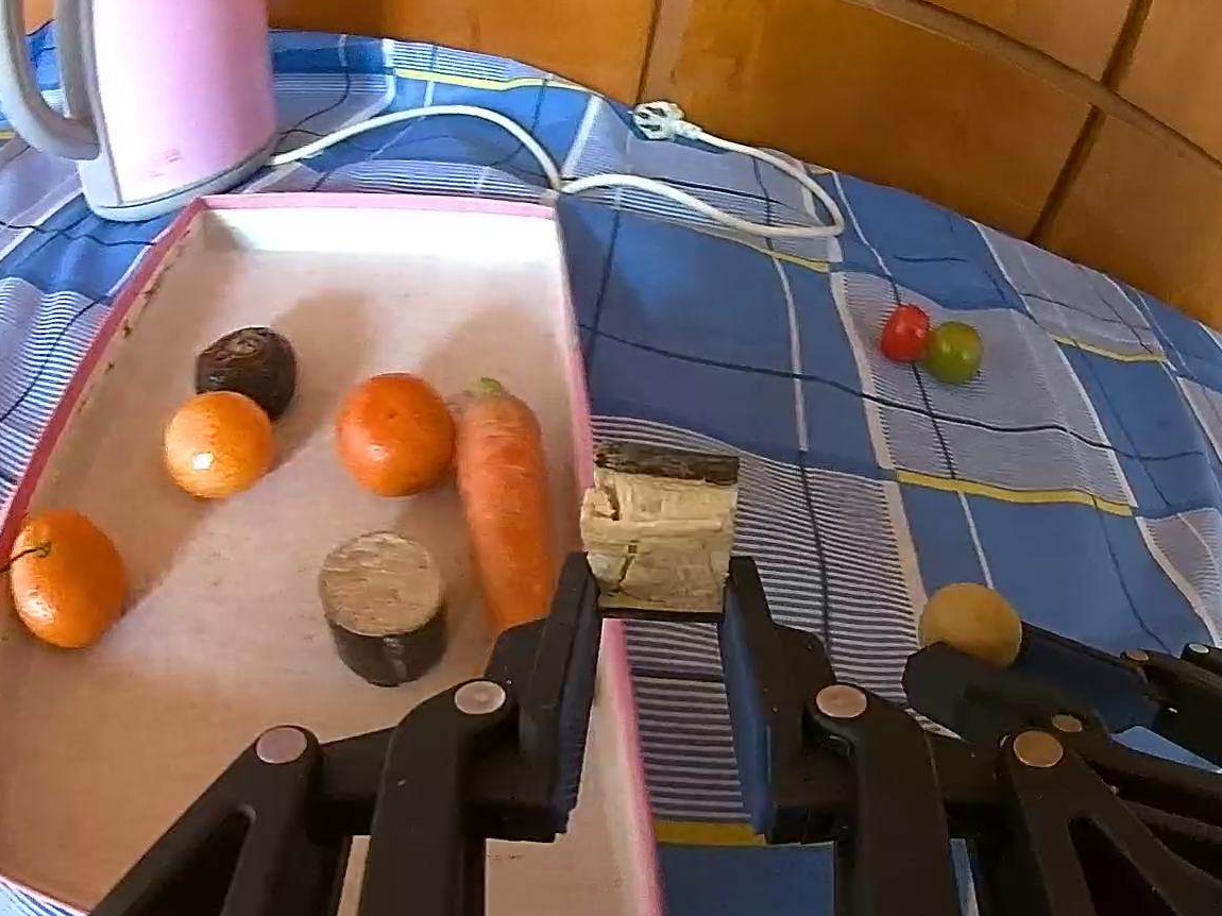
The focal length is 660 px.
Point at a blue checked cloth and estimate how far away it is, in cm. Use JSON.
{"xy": [1033, 425], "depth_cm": 32.0}
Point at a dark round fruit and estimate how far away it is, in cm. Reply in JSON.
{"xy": [245, 370], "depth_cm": 19.6}
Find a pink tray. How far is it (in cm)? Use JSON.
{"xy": [557, 304], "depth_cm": 26.5}
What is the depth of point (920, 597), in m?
0.23
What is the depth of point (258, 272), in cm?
26.6
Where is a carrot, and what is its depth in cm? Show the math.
Location: (505, 501)
Endpoints: (463, 512), (551, 493)
Size in the image = sqrt((551 - 463)^2 + (512 - 493)^2) = 90 px
Actual size: about 2.7 cm
Depth = focal length * actual size / size in the image = 660 * 2.7 / 90 = 19.8 cm
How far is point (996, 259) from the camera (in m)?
0.46
